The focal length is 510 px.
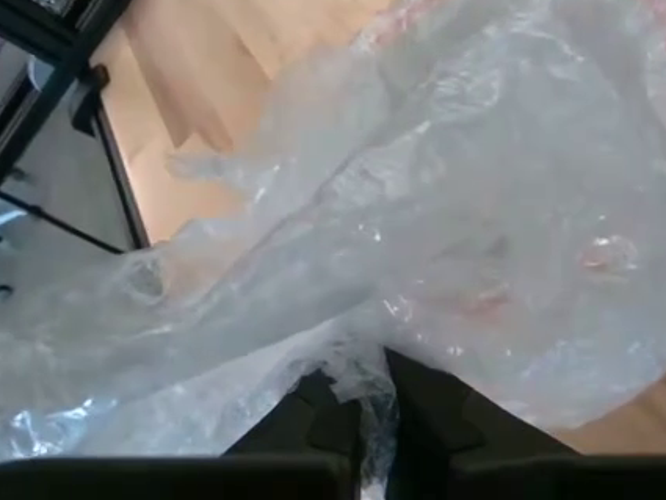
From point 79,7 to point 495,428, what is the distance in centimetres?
56.6

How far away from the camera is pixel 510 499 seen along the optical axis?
0.144 ft

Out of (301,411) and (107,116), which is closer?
(301,411)

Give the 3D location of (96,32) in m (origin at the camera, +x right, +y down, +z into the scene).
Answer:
(-0.229, -0.210, 0.486)

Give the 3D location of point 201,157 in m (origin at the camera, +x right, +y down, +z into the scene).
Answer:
(-0.087, -0.061, 0.333)

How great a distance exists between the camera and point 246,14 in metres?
0.37

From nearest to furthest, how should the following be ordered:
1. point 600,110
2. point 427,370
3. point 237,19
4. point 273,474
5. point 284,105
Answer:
point 273,474, point 427,370, point 600,110, point 284,105, point 237,19

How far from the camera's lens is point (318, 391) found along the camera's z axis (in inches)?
2.84

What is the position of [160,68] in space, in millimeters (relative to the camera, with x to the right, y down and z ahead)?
(-143, -151, 420)

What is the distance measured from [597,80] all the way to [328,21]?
191 millimetres

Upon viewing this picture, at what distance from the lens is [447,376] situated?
7.9 centimetres

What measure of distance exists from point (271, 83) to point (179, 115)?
96mm

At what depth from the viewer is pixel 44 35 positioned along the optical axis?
0.47 m

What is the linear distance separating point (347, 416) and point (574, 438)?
0.15m

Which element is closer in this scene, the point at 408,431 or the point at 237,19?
the point at 408,431

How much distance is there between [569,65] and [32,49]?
485 millimetres

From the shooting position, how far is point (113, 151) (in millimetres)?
433

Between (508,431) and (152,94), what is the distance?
0.42 meters

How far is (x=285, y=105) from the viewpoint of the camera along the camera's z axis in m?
0.30

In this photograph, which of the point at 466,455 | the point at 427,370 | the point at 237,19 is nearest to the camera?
the point at 466,455

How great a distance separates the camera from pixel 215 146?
13.68 inches

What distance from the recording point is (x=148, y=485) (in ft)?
0.11

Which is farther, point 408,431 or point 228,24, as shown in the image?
point 228,24
